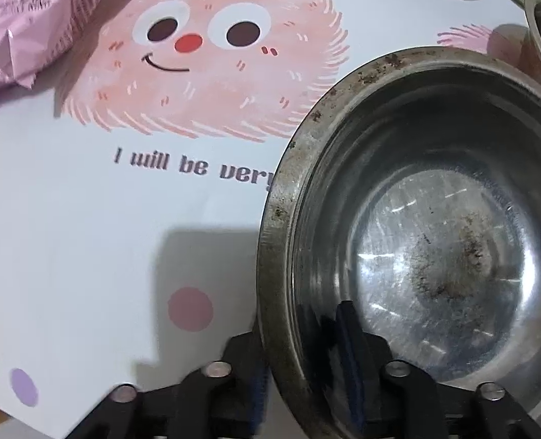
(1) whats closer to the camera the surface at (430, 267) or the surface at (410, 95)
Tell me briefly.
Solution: Closer: the surface at (410, 95)
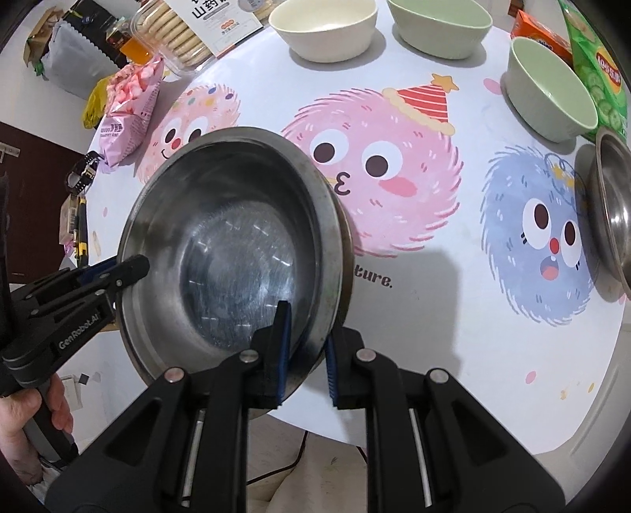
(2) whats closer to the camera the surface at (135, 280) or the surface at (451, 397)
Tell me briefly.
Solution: Closer: the surface at (451, 397)
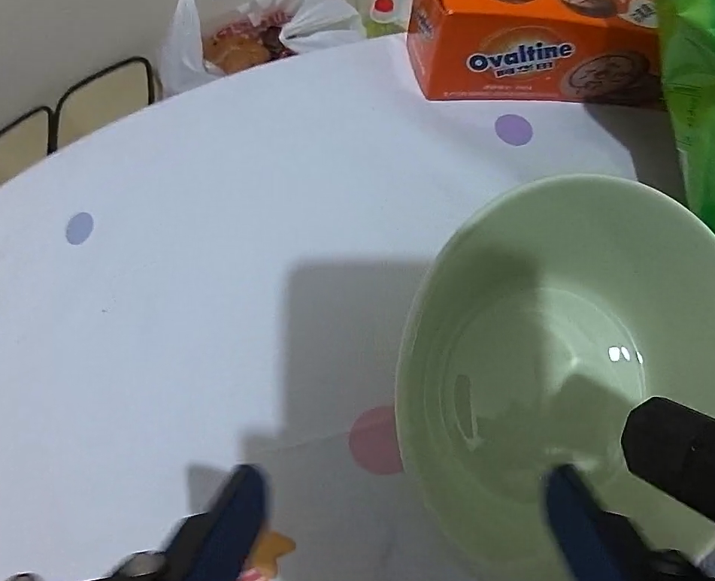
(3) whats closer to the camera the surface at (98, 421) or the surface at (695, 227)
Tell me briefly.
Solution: Closer: the surface at (695, 227)
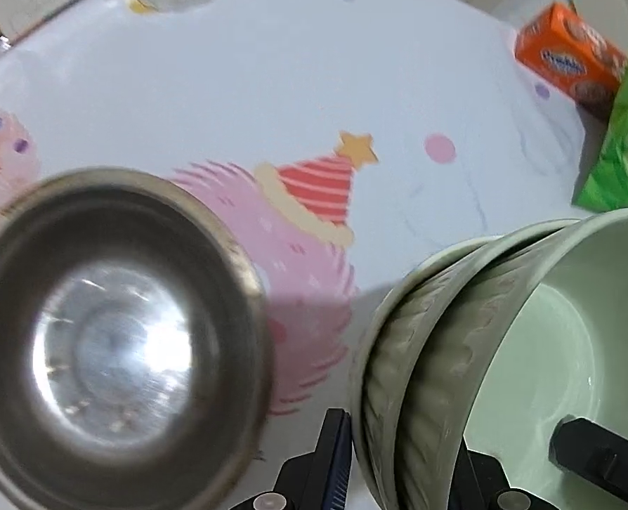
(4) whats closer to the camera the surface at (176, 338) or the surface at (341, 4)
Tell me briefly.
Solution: Closer: the surface at (176, 338)
